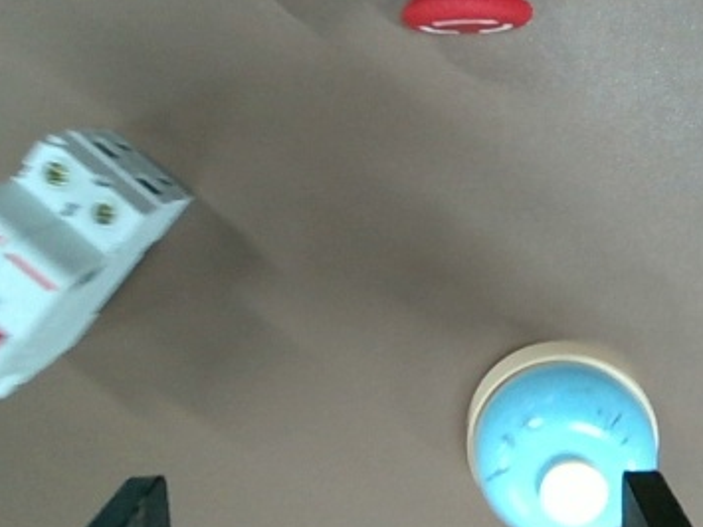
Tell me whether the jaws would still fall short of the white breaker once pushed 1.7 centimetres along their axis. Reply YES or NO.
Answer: YES.
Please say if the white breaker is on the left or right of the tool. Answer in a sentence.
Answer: The side of the gripper that the white breaker is on is the left.
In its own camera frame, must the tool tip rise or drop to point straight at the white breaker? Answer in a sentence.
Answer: In this camera frame, the fingers aim at the white breaker once they move up.
